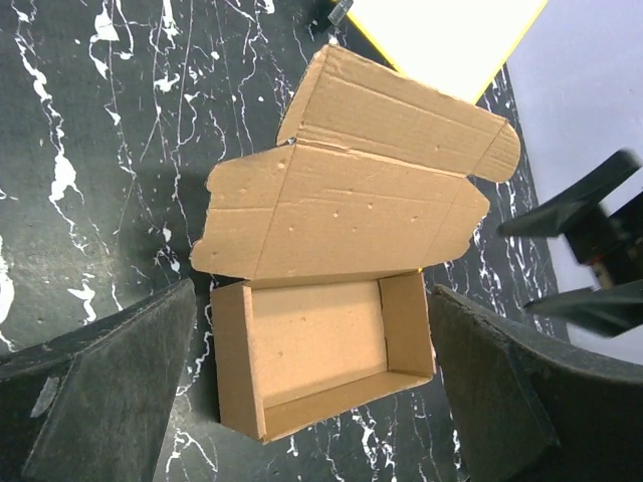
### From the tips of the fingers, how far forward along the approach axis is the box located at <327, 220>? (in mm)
91 mm

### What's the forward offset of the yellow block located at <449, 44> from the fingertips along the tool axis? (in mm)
379 mm

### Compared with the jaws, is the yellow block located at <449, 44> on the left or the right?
right

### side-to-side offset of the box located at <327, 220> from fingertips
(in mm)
right 9 mm

